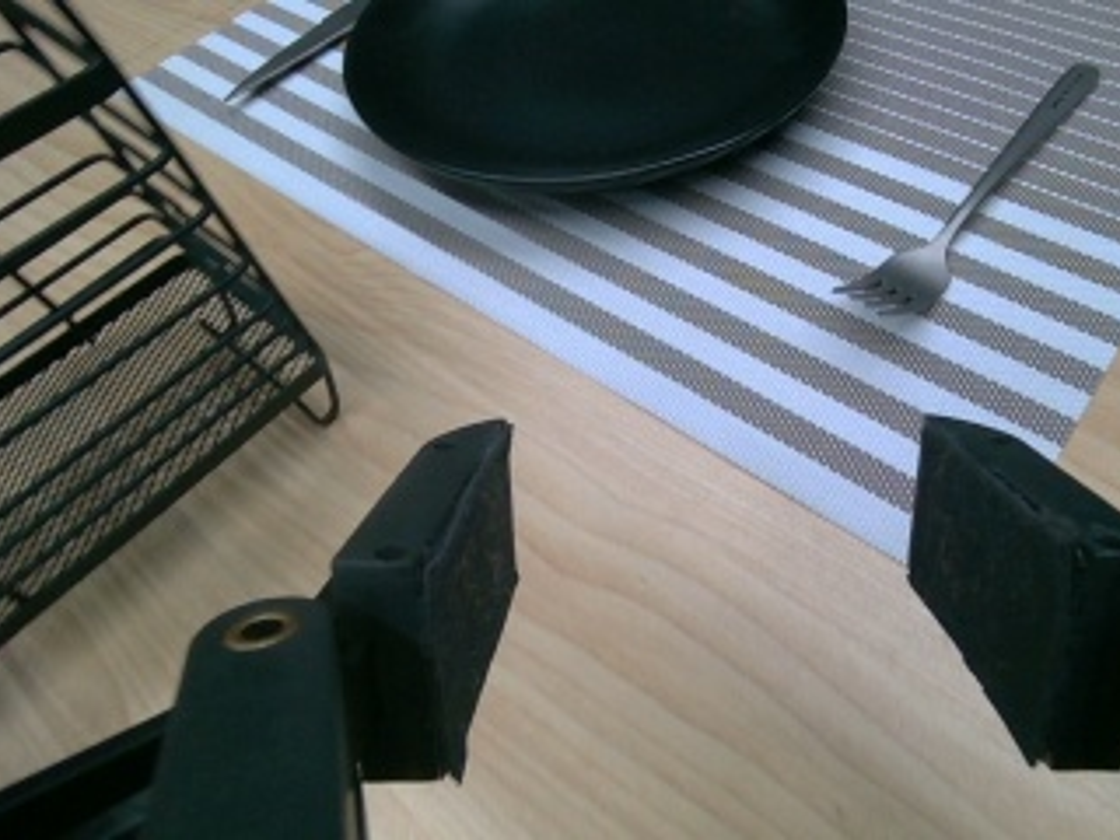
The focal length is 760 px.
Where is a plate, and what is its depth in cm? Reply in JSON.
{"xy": [596, 82], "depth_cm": 33.1}
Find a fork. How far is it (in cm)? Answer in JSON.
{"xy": [971, 190], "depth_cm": 28.6}
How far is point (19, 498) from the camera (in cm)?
23.1
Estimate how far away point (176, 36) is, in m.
0.396
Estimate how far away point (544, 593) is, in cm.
21.5
